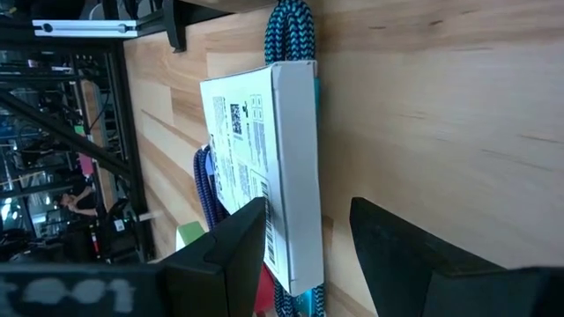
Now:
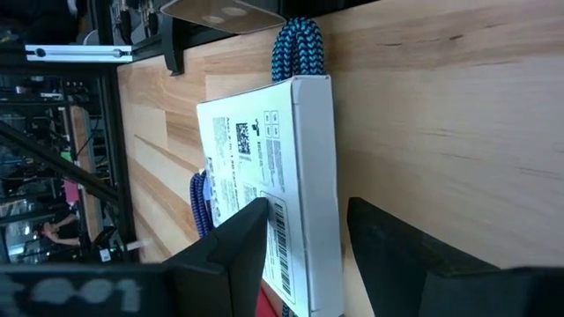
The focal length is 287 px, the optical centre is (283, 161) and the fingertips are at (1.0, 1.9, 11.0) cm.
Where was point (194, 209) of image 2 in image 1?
[197, 183]
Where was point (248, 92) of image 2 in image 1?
[239, 74]
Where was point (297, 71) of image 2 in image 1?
[289, 52]
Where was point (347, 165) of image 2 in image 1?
[335, 146]
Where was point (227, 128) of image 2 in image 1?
[224, 107]
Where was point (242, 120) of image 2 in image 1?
[235, 101]
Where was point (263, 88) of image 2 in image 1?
[250, 72]
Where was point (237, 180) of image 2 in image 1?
[233, 157]
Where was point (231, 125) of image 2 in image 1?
[226, 105]
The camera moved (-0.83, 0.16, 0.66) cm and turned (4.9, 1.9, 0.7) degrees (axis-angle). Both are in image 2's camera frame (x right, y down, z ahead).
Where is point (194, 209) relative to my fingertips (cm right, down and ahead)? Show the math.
In image 1: (197, 183)
Lens distortion: small
With the camera's turn undone = (197, 183) rotated by (-4.9, -1.9, -0.7) degrees = (186, 209)
Parallax in x = 186 - 194 = -8 px, too small to triangulate
Depth ≈ 21.8 cm
Right of the camera = (x - centre x) * depth / focal length = (194 - 283) * 21.8 / 287 = -6.8 cm
Down from the camera = (y - centre y) * depth / focal length = (209 - 161) * 21.8 / 287 = 3.6 cm
From the fingertips = (right, down, depth) - fingertips = (-6.8, 3.6, 21.8) - (1.0, 1.9, 11.0) = (-7.8, 1.7, 10.8) cm
Between the fingers? no
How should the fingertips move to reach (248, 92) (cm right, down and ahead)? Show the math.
In image 1: (239, 74)
Lens distortion: small
With the camera's turn undone = (239, 74) rotated by (-4.9, -1.9, -0.7) degrees = (229, 100)
Parallax in x = 229 - 248 = -19 px
Pixels from centre = 229 - 283 = -54 px
Depth = (focal length * move right - pixels from centre * move ahead) / parallax = (287 * (-0.83) - (-54) * 0.66) / (-19) = (-238.21 - (-35.64)) / (-19) = -202.57 / (-19) = 10.7 cm
Right of the camera = (x - centre x) * depth / focal length = (248 - 283) * 10.7 / 287 = -1.3 cm
Down from the camera = (y - centre y) * depth / focal length = (92 - 161) * 10.7 / 287 = -2.6 cm
From the fingertips = (right, down, depth) - fingertips = (-1.3, -2.6, 10.7) - (1.0, 1.9, 11.0) = (-2.3, -4.5, -0.3) cm
Between the fingers? no
